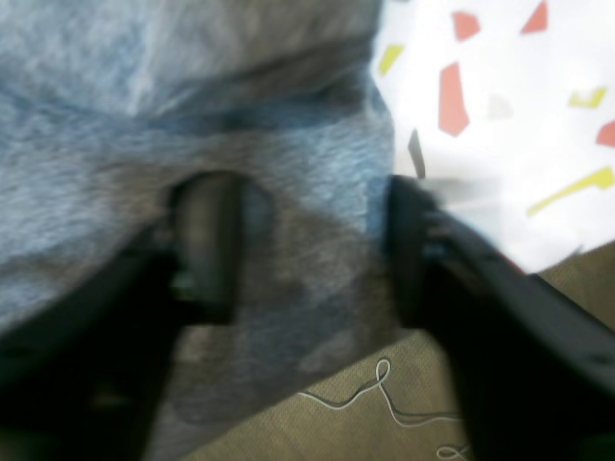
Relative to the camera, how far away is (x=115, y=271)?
7.5 centimetres

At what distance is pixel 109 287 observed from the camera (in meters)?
0.070

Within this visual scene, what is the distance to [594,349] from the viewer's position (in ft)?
0.177

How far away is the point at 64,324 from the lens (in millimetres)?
61
